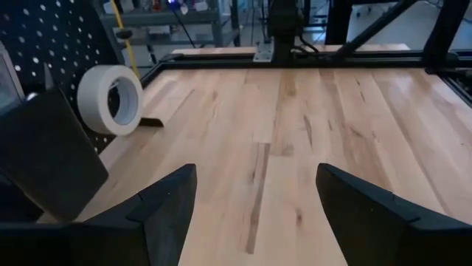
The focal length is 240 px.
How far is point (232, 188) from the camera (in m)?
0.34
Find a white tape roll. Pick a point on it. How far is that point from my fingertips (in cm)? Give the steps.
Where the fingertips would meet: pixel (260, 177), depth ≈ 11.0 cm
White tape roll: pixel (102, 74), depth ≈ 35.1 cm
Ahead = object depth − fingertip depth = 35.1 − 11.0 = 24.1 cm
Right of the fingertips ≈ -21.1 cm
Down from the fingertips ≈ -10.8 cm
Straight-line distance = √(ahead² + right² + down²) = √(24.1² + (-21.1)² + (-10.8)²) = 33.8 cm
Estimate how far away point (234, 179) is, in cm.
35.9
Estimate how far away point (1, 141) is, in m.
0.19
